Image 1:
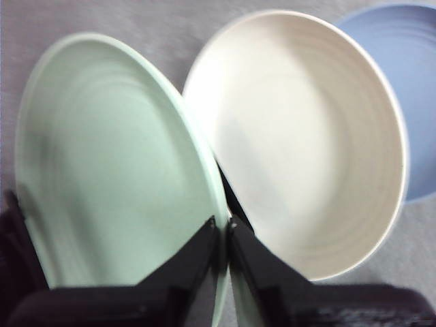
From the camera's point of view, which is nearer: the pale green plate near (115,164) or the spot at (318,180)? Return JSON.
{"estimate": "pale green plate near (115,164)"}
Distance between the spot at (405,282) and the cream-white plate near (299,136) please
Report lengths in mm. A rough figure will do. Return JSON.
{"estimate_mm": 251}
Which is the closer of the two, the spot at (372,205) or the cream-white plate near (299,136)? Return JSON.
{"estimate": "spot at (372,205)"}
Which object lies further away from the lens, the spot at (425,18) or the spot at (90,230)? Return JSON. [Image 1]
{"estimate": "spot at (425,18)"}
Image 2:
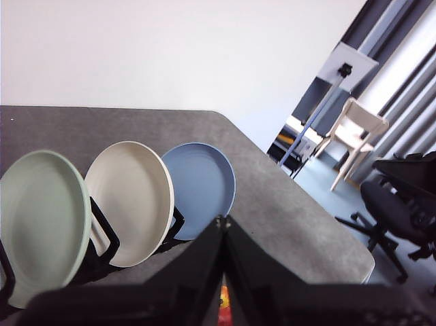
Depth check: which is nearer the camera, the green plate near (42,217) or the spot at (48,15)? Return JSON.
{"estimate": "green plate near (42,217)"}
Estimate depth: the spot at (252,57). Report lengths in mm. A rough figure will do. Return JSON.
{"estimate_mm": 1169}
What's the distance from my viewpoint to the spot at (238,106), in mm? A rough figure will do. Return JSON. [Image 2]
{"estimate_mm": 1348}
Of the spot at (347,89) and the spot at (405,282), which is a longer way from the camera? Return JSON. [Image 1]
{"estimate": "spot at (405,282)"}
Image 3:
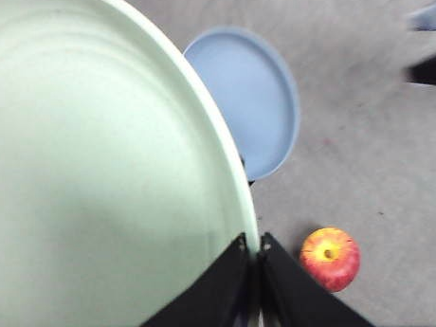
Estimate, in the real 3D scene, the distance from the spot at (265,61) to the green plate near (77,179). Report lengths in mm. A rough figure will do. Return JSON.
{"estimate_mm": 390}
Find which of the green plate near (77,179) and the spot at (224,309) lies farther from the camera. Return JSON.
{"estimate": "green plate near (77,179)"}
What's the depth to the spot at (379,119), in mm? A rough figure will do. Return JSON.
{"estimate_mm": 655}
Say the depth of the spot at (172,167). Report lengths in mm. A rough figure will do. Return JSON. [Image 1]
{"estimate_mm": 149}
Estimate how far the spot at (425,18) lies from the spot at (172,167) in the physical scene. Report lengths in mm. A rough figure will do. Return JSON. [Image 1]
{"estimate_mm": 289}
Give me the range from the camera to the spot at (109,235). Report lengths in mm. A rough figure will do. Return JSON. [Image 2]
{"estimate_mm": 489}
